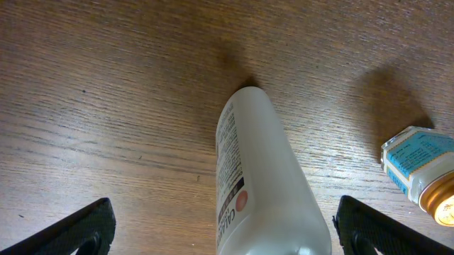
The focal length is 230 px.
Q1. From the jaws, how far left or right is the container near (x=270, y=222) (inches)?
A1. 0.6 in to the right, approximately.

